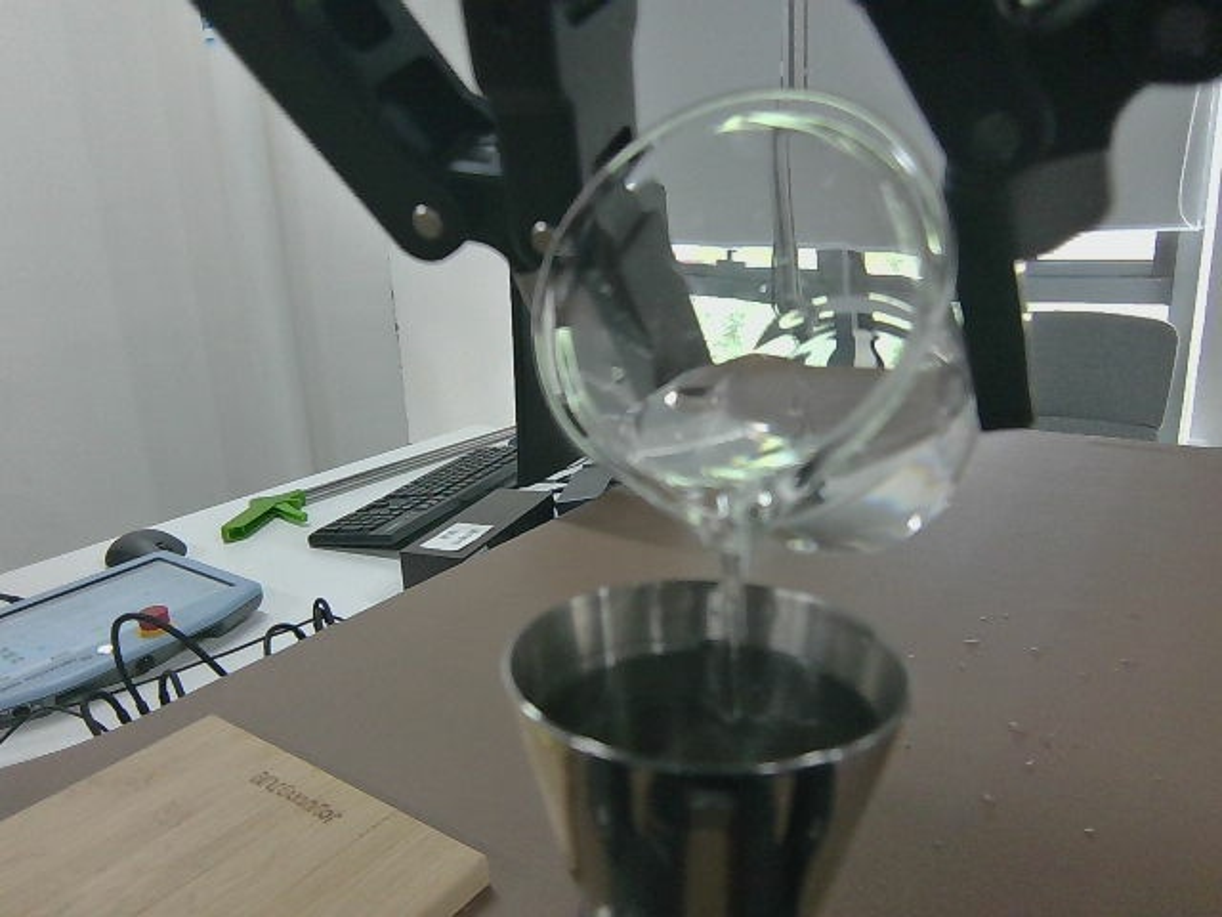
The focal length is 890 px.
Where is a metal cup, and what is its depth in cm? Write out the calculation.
Pixel: (673, 830)
Opposite edges: (527, 748), (886, 748)
Size in pixels = 886 - 527 = 359 px
Actual size ≈ 3.6 cm
Depth = focal length × actual size / size in pixels = 890 × 3.6 / 359 = 8.9 cm
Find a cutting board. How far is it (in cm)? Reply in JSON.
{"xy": [210, 822], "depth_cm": 45.8}
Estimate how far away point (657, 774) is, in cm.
8.3
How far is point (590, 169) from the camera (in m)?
0.13
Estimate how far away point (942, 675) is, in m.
0.60
